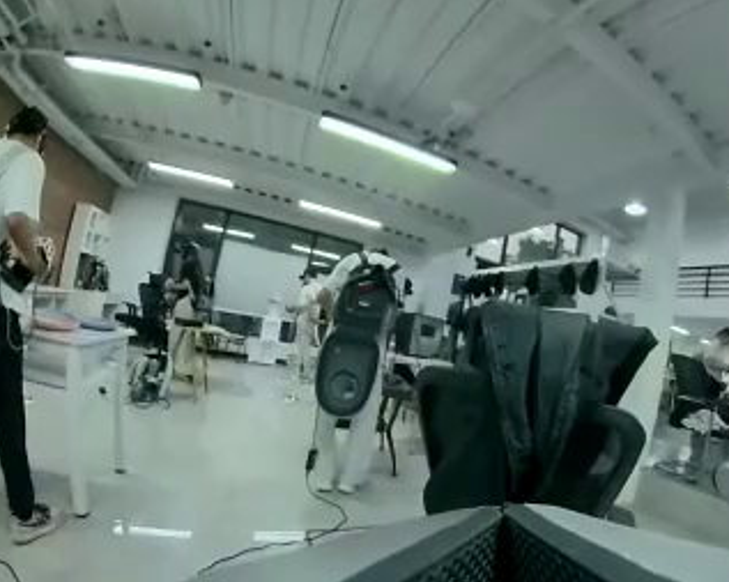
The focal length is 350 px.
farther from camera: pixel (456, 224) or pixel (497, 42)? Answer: pixel (456, 224)
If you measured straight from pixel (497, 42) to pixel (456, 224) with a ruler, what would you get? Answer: 11.7 ft
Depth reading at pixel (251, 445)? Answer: 8.9 ft
